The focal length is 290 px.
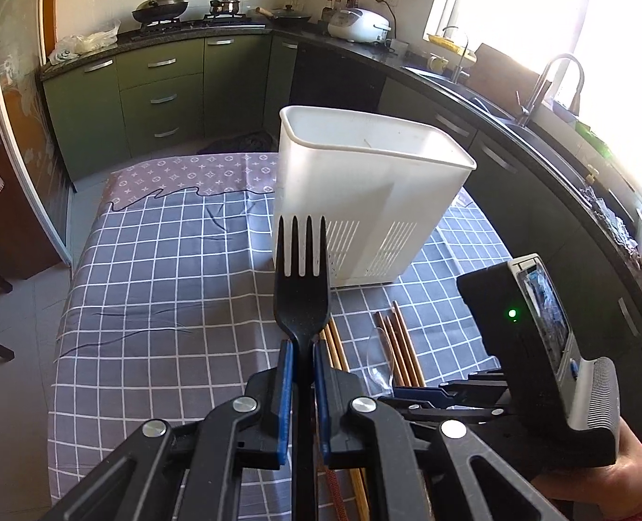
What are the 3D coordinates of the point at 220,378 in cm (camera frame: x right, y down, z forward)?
(-8.1, 9.5, 20.9)

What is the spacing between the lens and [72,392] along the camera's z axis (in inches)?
6.28

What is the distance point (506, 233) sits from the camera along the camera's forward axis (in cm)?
74.8

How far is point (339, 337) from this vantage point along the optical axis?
25.1cm

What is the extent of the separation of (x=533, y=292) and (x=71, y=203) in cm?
185.6

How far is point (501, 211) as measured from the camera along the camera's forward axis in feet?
2.429

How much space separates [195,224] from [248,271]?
0.307 ft

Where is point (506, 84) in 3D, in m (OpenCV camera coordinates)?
(0.830, -0.788, 0.901)

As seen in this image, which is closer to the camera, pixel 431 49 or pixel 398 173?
pixel 398 173

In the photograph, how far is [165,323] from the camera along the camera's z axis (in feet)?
0.743

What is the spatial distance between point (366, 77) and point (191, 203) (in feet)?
3.156

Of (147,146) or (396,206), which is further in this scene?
(147,146)

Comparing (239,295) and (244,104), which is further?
(244,104)

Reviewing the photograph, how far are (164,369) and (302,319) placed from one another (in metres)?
0.156

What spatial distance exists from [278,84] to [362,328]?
5.310ft

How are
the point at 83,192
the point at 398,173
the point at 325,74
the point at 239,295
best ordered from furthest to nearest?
the point at 83,192
the point at 325,74
the point at 239,295
the point at 398,173

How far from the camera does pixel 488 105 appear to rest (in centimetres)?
93.2

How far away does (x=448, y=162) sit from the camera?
178mm

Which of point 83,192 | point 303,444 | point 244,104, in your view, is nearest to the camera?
point 303,444

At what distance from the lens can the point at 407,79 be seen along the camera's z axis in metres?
0.816

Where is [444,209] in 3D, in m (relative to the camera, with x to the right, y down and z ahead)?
(0.102, -0.043, 0.222)

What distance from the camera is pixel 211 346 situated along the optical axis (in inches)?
8.81

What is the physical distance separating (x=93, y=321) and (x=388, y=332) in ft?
0.945
